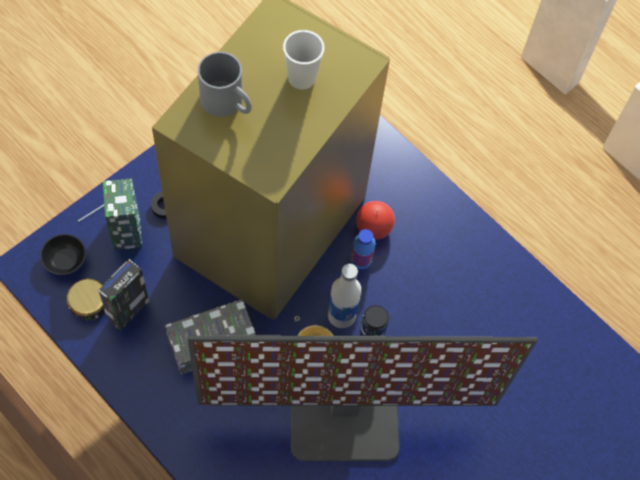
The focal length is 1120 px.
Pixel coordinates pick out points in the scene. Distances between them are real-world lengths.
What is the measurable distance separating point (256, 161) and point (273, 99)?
13.1cm

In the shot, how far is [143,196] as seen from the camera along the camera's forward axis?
8.189 ft

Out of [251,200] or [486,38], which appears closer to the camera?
[251,200]

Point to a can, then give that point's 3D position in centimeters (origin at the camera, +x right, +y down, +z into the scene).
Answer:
[374,321], at (11.0, 16.4, 224.8)

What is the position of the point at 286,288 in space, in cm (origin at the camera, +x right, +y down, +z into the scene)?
(-7.0, 10.1, 232.0)

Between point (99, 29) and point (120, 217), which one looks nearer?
point (120, 217)

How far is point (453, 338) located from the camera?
6.147ft

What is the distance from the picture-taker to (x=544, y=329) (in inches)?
94.60

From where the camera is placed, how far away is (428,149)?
135.77 inches

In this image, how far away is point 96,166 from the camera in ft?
11.044

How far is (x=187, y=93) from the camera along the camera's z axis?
1.988m

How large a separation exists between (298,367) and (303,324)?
15.85 inches

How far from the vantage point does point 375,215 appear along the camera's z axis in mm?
2417

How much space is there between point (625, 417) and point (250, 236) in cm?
88.7

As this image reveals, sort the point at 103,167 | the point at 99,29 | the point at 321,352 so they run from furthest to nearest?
the point at 99,29 > the point at 103,167 > the point at 321,352

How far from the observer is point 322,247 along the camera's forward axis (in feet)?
7.916

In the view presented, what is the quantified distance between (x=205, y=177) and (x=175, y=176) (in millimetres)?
101

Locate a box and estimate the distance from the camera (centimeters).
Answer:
(122, 214), 229.7 centimeters

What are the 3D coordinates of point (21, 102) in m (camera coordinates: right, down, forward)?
(-0.923, -0.425, 3.451)
